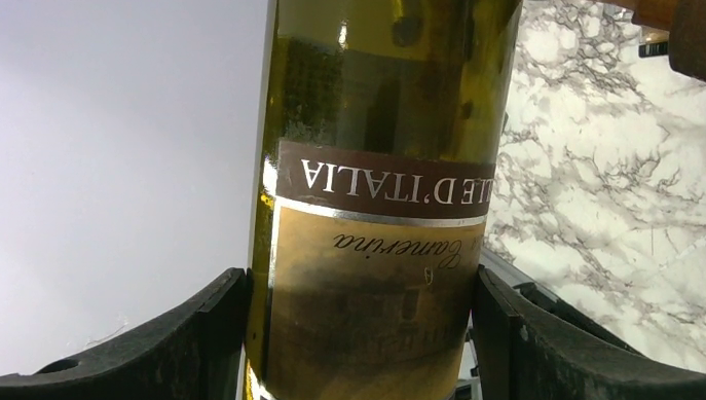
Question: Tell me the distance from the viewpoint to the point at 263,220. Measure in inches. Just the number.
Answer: 4.7

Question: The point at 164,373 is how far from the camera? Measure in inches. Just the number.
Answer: 3.1

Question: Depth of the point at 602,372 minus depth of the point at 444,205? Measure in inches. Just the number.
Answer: -2.0

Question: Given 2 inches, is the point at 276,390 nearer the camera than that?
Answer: no

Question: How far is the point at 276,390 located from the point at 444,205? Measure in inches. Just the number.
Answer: 2.7

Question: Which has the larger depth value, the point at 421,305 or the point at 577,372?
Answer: point at 421,305

